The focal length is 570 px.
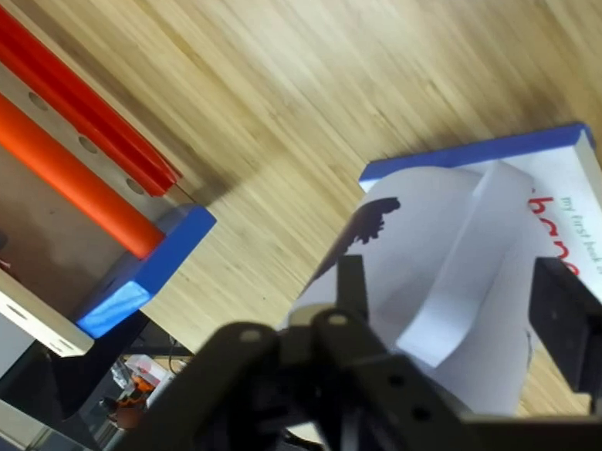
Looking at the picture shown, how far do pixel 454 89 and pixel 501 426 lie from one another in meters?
0.16

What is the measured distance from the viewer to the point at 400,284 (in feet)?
0.59

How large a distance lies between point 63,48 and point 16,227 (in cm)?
12.4

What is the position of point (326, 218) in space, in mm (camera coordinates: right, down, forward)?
(16, -4, 348)

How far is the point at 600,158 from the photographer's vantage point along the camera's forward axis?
20.8cm

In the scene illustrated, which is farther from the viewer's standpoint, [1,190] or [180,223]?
[1,190]

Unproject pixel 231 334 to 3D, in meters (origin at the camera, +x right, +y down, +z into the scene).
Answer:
(-0.014, 0.022, 0.119)

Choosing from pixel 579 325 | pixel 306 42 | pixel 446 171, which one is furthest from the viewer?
pixel 306 42

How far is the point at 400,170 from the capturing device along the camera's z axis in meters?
0.24

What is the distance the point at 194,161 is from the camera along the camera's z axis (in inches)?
15.00

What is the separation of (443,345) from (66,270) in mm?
316

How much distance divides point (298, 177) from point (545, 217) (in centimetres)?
14.9

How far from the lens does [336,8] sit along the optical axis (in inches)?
8.82

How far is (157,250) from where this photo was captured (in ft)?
1.06

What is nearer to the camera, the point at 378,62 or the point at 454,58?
the point at 454,58

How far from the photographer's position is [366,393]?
0.09 m

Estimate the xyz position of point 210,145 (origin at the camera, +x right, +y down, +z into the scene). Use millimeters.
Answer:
(-55, -49, 354)

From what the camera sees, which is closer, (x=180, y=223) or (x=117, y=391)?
(x=180, y=223)

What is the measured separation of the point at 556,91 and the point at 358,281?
0.368 ft

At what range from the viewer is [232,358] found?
0.11 m

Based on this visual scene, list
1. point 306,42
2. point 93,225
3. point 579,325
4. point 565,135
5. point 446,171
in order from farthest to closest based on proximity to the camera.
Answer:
point 93,225
point 306,42
point 446,171
point 565,135
point 579,325

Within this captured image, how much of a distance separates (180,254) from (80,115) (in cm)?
13.0

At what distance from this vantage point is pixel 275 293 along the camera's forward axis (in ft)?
1.55
